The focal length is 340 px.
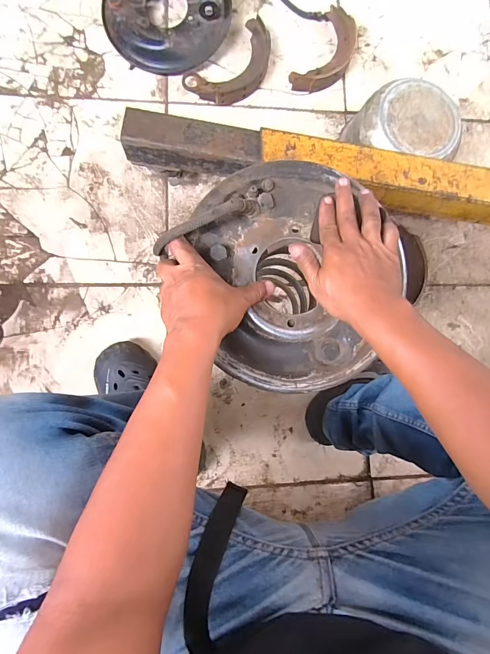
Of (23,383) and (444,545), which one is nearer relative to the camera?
(444,545)

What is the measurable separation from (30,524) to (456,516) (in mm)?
366

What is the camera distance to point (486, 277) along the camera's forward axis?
794 millimetres

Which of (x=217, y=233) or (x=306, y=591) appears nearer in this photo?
(x=306, y=591)

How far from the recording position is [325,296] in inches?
14.72

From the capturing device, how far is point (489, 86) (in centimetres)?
83.3

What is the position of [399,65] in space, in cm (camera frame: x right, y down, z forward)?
(35.8, -60.6, 80.5)

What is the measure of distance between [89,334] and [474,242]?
864 millimetres

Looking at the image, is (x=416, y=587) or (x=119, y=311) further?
(x=119, y=311)

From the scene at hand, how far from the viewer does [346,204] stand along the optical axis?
1.288ft

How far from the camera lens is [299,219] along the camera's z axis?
0.417m

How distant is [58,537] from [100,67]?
34.12 inches

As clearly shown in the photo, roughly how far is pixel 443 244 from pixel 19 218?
904 millimetres

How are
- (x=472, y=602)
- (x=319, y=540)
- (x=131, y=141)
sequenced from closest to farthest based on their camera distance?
(x=472, y=602) → (x=319, y=540) → (x=131, y=141)

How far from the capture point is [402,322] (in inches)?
12.69

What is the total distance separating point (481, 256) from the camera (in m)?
0.796

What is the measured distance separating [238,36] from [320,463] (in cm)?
93.1

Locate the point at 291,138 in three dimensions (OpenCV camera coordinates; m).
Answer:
(0.078, -0.317, 0.583)

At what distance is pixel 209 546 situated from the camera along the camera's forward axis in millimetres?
312

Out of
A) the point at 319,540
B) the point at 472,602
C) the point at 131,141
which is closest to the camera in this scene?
the point at 472,602

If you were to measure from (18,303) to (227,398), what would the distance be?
0.449 meters

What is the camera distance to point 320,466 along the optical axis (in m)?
0.695

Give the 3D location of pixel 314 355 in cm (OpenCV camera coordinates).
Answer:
(8.6, 3.5, 42.7)
